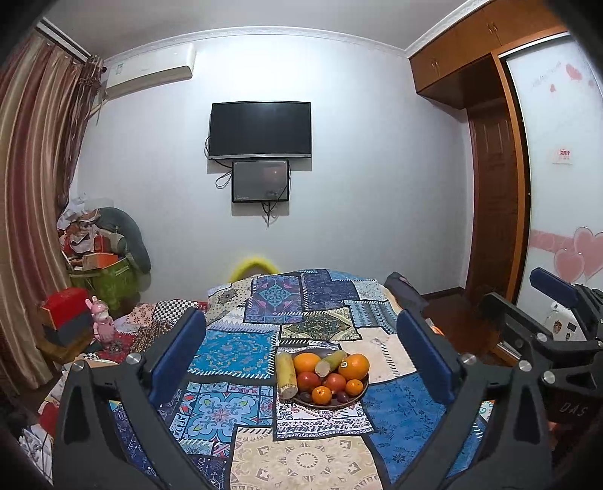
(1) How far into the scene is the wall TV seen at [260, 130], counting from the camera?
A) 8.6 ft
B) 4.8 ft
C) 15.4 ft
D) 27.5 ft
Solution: B) 4.8 ft
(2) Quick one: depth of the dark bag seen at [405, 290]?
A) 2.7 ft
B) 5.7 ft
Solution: B) 5.7 ft
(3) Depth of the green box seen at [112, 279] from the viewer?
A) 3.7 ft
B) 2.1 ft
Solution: A) 3.7 ft
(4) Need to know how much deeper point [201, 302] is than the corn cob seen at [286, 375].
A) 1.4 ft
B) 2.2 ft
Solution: B) 2.2 ft
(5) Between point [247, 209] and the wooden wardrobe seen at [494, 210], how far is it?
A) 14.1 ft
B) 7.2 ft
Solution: B) 7.2 ft
